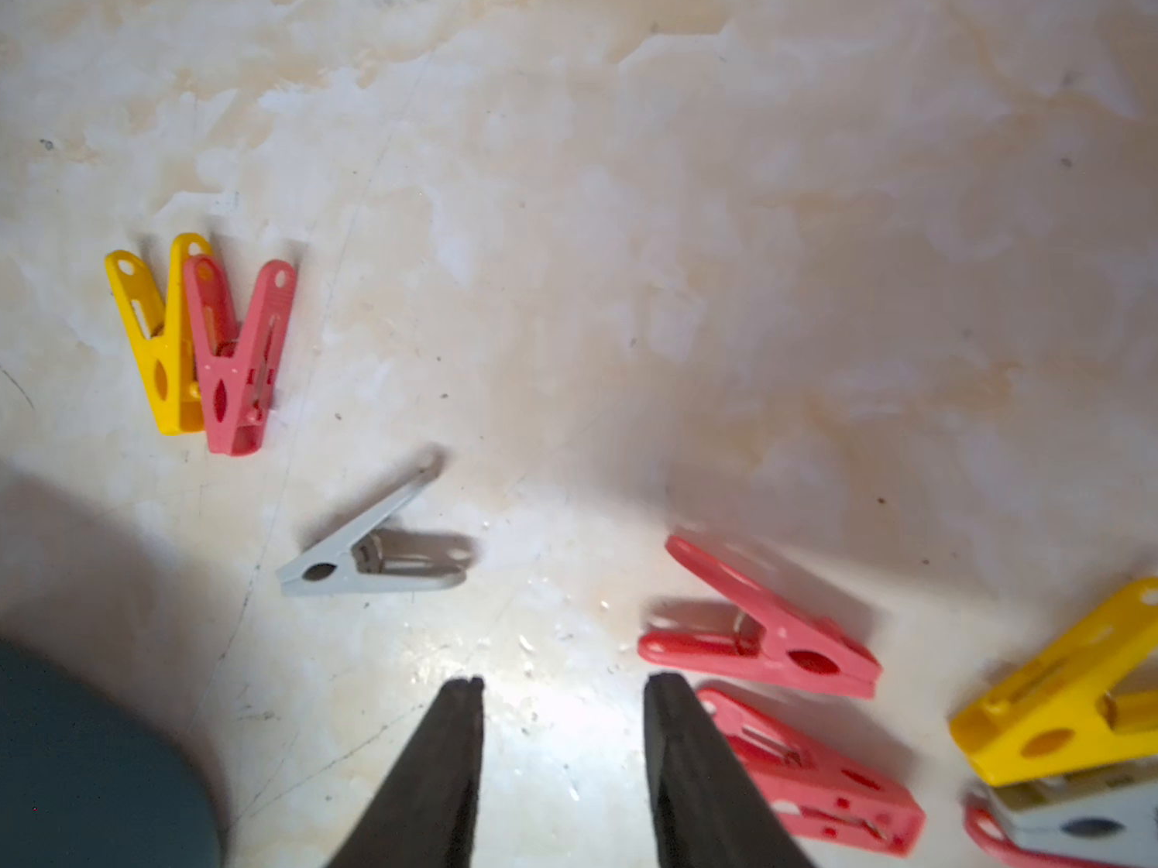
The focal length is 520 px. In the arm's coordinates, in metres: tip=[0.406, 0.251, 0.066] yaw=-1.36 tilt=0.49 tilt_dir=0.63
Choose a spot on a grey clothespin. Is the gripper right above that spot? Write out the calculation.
Grey clothespin: at (1097, 814)
Where the gripper would land: (613, 617)
Offset right in the image ≈ 0.109 m
Offset up in the image ≈ -0.030 m
Image right, in the arm's axes = (cos(yaw), sin(yaw)) = (cos(-1.36), sin(-1.36)) = (0.209, -0.978)
Image up, in the arm's axes = (-sin(yaw), cos(yaw)) = (0.978, 0.209)
Move = offset right * image right + offset up * image up = 0.109 * (0.209, -0.978) + (-0.030) * (0.978, 0.209) = (-0.007, -0.113) m
New position = tip + move = (0.406, 0.251) + (-0.007, -0.113) = (0.399, 0.138) m
Length of the move = sqrt((-0.007)^2 + (-0.113)^2) = 0.113 m
Lined up (within 0.02 m)? 0.113 >= 0.02, so no
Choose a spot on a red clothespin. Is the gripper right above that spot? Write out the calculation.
Red clothespin: at (787, 650)
Where the gripper would land: (613, 617)
Offset right in the image ≈ 0.042 m
Offset up in the image ≈ 0.000 m
Image right, in the arm's axes = (cos(yaw), sin(yaw)) = (cos(-1.36), sin(-1.36)) = (0.209, -0.978)
Image up, in the arm's axes = (-sin(yaw), cos(yaw)) = (0.978, 0.209)
Move = offset right * image right + offset up * image up = 0.042 * (0.209, -0.978) + 0.000 * (0.978, 0.209) = (0.009, -0.041) m
New position = tip + move = (0.406, 0.251) + (0.009, -0.041) = (0.415, 0.210) m
Length of the move = sqrt(0.009^2 + (-0.041)^2) = 0.042 m
Lined up (within 0.02 m)? 0.042 >= 0.02, so no
